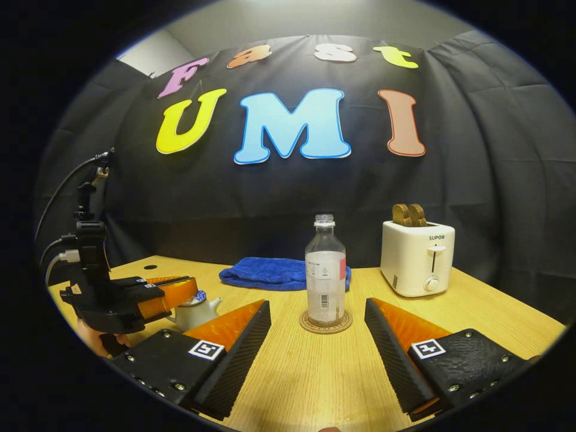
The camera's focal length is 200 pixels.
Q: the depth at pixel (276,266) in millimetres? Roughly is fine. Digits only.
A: 484
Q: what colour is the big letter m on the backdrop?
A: the big m is light blue.
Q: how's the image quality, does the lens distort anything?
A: it's well lit and fairly clear, but the wide fisheye lens bends the scene and leaves dark corners.
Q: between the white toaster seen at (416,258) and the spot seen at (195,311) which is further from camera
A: white toaster
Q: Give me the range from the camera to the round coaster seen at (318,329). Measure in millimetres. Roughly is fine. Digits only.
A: 244
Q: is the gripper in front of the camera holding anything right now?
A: no, its jaws are open and there's nothing gripped between them.
